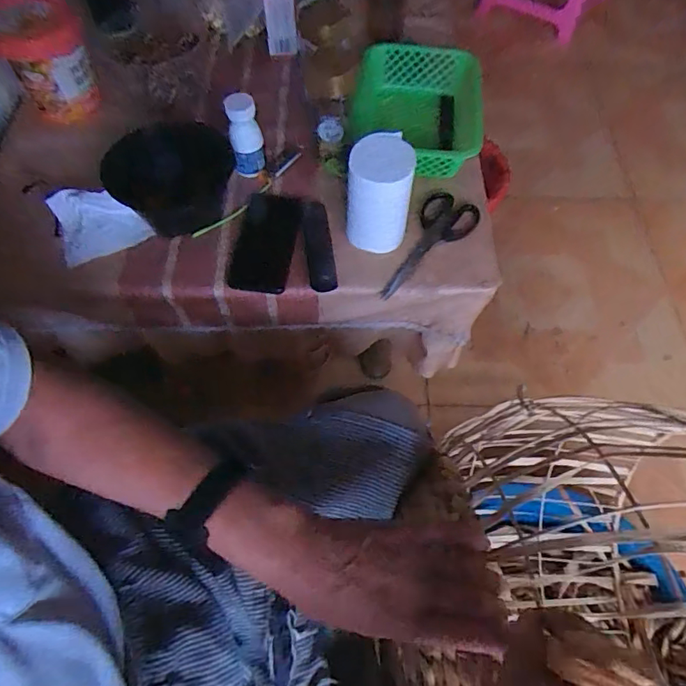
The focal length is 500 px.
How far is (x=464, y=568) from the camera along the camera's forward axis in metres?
0.38

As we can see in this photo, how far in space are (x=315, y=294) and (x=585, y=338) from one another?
0.74 m

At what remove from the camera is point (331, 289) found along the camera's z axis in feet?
2.10

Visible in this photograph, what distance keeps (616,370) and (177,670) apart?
101.8cm

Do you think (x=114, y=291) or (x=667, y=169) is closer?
(x=114, y=291)

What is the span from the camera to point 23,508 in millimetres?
341

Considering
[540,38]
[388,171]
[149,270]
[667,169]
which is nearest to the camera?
[388,171]

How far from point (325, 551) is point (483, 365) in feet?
2.62

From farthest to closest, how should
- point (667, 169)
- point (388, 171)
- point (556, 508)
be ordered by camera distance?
point (667, 169), point (556, 508), point (388, 171)

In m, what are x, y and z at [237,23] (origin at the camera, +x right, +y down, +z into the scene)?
(-0.188, -0.568, 0.882)

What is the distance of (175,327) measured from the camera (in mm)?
712

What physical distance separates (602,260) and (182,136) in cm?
99.2

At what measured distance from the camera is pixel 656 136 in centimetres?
140.4

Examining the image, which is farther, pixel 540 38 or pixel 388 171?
pixel 540 38

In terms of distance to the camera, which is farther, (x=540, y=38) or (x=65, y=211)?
(x=540, y=38)

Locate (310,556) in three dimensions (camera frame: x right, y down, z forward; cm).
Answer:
(-2.4, 15.7, 36.5)

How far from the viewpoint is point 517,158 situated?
4.534 ft

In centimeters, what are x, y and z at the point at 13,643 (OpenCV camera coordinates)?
(-19.1, 17.4, 28.7)

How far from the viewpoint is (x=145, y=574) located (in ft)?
1.41

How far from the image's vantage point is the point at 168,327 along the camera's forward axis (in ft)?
2.35

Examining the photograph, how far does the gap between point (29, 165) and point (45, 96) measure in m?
0.12

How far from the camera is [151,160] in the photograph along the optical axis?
0.67 meters

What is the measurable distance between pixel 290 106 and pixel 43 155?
1.263 feet
